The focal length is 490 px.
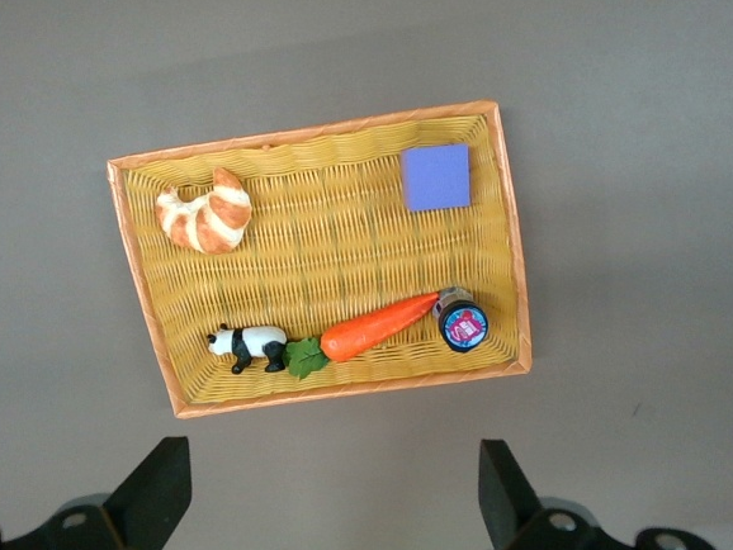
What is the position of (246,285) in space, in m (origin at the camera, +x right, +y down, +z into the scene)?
(-0.139, 0.013, 0.570)

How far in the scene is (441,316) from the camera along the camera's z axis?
1.648ft

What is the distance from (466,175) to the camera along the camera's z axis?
486 millimetres

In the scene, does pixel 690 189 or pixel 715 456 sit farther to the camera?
pixel 715 456

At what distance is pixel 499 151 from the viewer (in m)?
0.48

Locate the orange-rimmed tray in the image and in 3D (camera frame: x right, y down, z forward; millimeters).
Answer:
(322, 238), at (-50, -41, 560)

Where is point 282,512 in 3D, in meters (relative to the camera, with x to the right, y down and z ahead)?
(-0.109, 0.307, 0.626)

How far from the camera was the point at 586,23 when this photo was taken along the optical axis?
1.716 feet

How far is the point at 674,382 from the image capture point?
1.942 feet

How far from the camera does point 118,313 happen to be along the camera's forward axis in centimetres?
58.1

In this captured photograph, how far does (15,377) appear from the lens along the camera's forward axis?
23.44 inches

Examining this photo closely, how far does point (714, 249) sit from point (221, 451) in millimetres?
638

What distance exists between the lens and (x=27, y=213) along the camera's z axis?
56.1cm

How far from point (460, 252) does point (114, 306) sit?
1.349ft

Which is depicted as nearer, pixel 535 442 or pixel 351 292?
pixel 351 292

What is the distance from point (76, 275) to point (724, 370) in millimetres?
783

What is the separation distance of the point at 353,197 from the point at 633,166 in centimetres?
31.5

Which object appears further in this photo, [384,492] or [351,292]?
[384,492]
